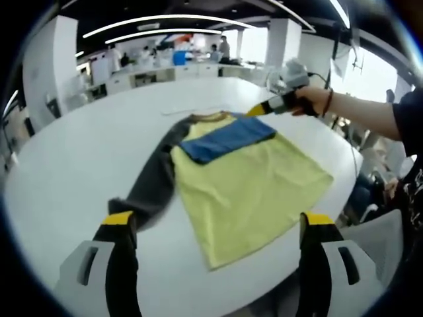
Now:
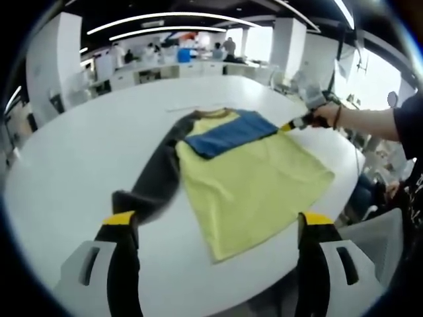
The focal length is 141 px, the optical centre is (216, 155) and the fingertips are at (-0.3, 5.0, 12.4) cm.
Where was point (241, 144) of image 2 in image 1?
[237, 149]
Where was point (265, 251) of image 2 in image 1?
[262, 258]
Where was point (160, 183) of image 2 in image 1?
[156, 189]
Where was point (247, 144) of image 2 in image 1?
[243, 149]
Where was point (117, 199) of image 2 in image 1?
[113, 206]
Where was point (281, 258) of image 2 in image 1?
[279, 264]
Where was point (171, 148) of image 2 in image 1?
[166, 153]
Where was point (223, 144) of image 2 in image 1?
[218, 149]
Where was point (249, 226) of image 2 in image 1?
[245, 233]
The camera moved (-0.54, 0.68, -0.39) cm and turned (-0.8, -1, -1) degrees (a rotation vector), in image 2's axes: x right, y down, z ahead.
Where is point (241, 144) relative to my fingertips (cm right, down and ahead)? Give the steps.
In image 1: (237, 149)
Lens distortion: small
Without the rotation = (237, 149) rotated by (0.8, 1, 1) degrees = (240, 147)
Shift in y = 147 − 144 = 3 px, too small to triangulate
Estimated depth ≈ 35.5 cm
Right of the camera = (x − centre x) × depth ÷ focal length = (241 − 216) × 35.5 ÷ 141 = 6.3 cm
Down from the camera = (y − centre y) × depth ÷ focal length = (144 − 155) × 35.5 ÷ 141 = -2.8 cm
Offset = (right, down, depth) − fingertips = (6.3, -2.8, 35.5) − (-0.3, 5.0, 12.4) = (6.6, -7.8, 23.1) cm
Would closing now pinch that exact spot? no
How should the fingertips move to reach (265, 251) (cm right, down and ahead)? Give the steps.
In image 1: (262, 258)
Lens distortion: too large to triangulate
Estimated depth ≈ 17.3 cm
Right of the camera ≈ 7.6 cm
Down from the camera ≈ 15.1 cm
Offset = (right, down, depth) − fingertips = (7.6, 15.1, 17.3) − (-0.3, 5.0, 12.4) = (7.9, 10.1, 4.9) cm
Would closing now pinch that exact spot? no
